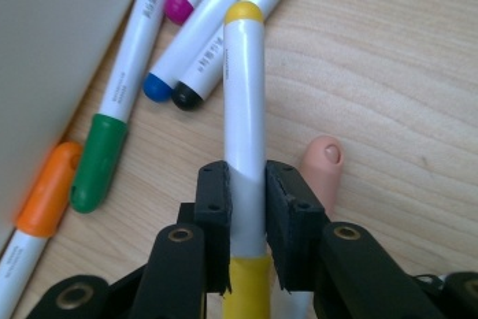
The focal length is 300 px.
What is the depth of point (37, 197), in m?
0.14
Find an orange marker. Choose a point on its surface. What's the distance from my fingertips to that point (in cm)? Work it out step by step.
Where the fingertips would meet: at (243, 181), depth: about 11.2 cm
Orange marker: at (37, 222), depth: about 14.0 cm
Forward = object depth - fingertip depth = 14.0 - 11.2 = 2.8 cm
Right of the fingertips: about -9.5 cm
Down from the fingertips: about 2.1 cm
Straight-line distance = sqrt(forward^2 + right^2 + down^2) = sqrt(2.8^2 + (-9.5)^2 + 2.1^2) = 10.1 cm
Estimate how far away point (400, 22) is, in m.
0.14
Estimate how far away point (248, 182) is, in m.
0.10
